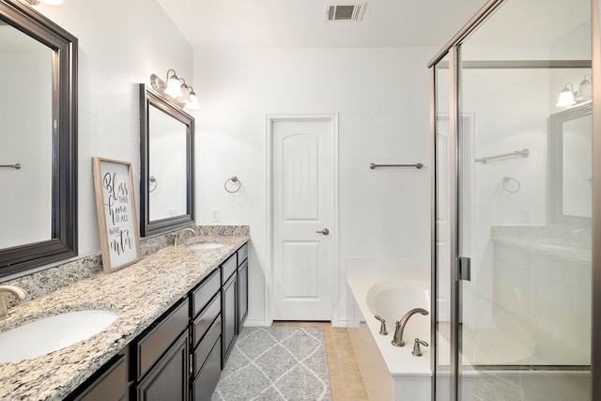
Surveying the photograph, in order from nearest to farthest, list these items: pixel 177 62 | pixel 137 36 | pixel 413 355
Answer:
pixel 413 355, pixel 137 36, pixel 177 62

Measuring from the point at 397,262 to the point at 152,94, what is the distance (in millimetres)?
2515

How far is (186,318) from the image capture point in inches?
53.0

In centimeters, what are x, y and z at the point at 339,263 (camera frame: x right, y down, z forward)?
(38, 62, 280)

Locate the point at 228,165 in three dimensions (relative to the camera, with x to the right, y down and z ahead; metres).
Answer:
(-0.70, -0.34, 2.80)

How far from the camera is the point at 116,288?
1227 millimetres

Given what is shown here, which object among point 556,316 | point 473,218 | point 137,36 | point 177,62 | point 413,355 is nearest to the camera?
point 556,316

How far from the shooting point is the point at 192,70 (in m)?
2.79

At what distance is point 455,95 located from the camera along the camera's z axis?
4.26 feet

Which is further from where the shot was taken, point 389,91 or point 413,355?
point 389,91

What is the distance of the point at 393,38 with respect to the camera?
8.58ft

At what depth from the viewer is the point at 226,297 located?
6.70 feet

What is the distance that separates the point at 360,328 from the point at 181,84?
2.46 m

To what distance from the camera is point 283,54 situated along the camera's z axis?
2.78 metres

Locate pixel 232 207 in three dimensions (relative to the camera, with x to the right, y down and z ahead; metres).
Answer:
(-0.67, 0.06, 2.81)

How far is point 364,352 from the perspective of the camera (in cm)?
202

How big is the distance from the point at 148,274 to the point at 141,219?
1.96ft

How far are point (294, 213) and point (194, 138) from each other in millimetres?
1220

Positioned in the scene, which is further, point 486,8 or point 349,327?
point 349,327

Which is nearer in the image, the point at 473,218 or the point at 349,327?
the point at 473,218

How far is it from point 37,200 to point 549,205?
1.90 meters

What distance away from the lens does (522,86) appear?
3.38ft

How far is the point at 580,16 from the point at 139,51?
222cm
